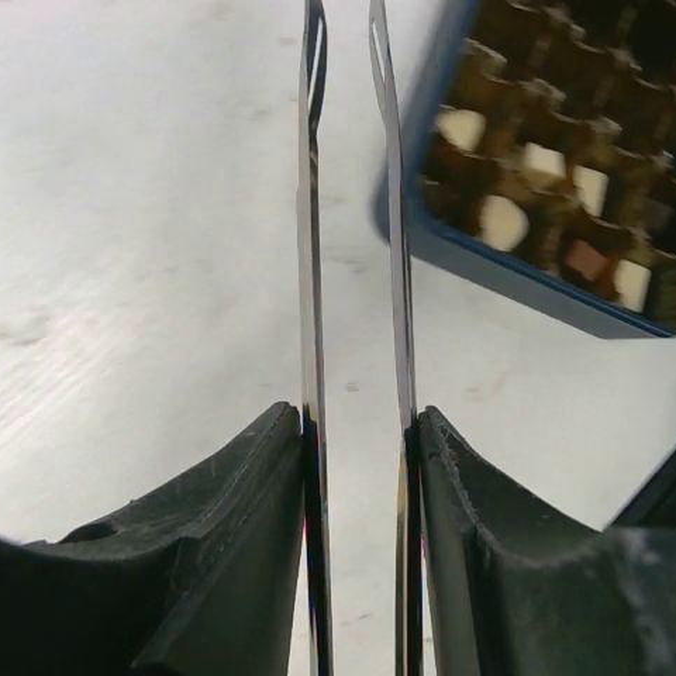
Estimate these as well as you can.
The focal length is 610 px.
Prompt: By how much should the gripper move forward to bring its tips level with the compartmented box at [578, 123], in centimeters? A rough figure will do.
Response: 22 cm

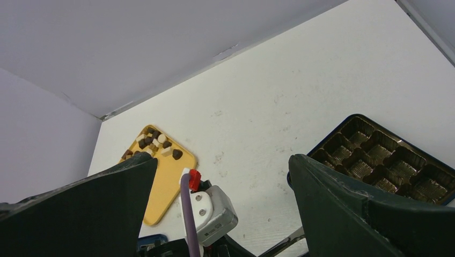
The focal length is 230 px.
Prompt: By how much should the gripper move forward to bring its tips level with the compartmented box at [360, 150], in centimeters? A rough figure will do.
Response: 15 cm

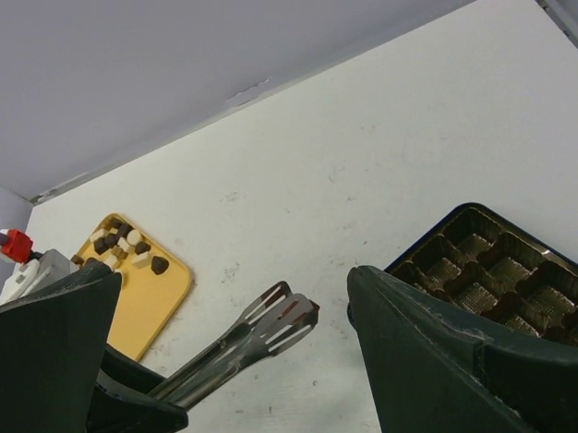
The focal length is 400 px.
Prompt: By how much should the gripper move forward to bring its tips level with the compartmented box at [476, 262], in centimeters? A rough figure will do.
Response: 15 cm

